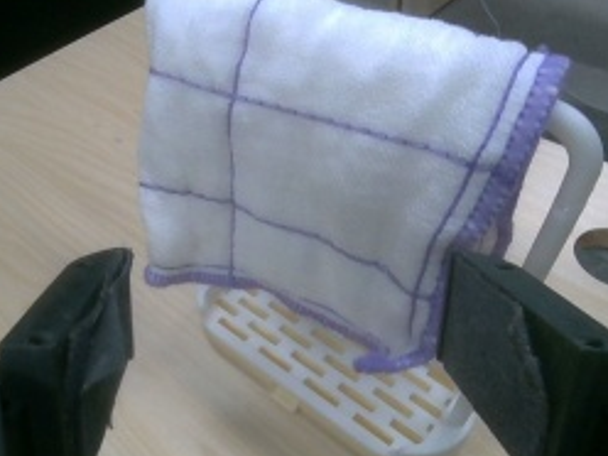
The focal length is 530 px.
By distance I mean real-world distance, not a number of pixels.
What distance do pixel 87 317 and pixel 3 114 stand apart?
1.646 ft

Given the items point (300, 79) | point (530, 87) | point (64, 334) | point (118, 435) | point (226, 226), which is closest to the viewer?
point (64, 334)

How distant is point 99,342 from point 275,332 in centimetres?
23.3

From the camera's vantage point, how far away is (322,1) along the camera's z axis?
6.49 inches

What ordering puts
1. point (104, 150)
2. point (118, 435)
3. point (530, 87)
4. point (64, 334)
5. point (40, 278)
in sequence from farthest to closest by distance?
point (104, 150), point (40, 278), point (118, 435), point (530, 87), point (64, 334)

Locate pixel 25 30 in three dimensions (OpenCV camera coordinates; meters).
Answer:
(-0.609, -0.434, 1.111)

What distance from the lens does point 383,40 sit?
0.150m

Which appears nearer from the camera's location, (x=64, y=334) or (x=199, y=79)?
(x=64, y=334)

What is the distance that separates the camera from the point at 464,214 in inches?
5.84

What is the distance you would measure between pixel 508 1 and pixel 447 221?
1976 millimetres

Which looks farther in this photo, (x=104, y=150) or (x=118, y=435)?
(x=104, y=150)

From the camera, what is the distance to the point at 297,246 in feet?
0.626

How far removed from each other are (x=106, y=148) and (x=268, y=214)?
12.04 inches

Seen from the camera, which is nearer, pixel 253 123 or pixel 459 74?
pixel 459 74

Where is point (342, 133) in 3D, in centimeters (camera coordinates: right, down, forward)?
(1.0, -2.7, 15.8)

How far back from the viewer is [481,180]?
14.3cm

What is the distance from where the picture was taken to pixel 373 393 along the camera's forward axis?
0.916 feet

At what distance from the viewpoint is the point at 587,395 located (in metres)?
0.072

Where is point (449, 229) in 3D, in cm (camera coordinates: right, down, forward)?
(3.9, 0.0, 15.1)

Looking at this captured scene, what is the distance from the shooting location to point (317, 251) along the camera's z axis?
0.612 feet

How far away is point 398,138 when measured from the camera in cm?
15.0

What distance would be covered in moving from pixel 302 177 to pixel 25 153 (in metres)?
0.368

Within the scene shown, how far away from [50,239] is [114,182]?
0.069m
